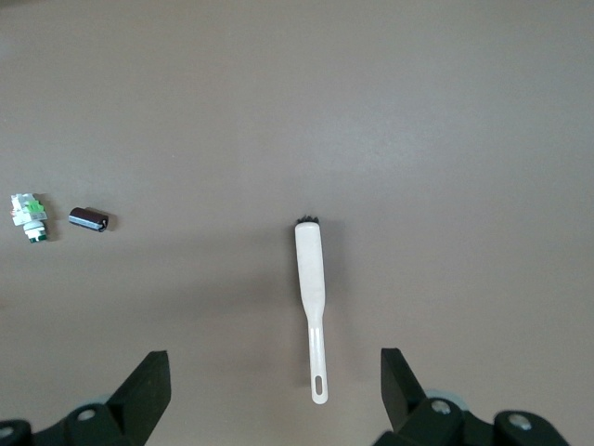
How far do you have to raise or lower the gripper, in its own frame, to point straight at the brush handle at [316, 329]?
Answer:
14.6 cm down
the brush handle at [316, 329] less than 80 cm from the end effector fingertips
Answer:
yes
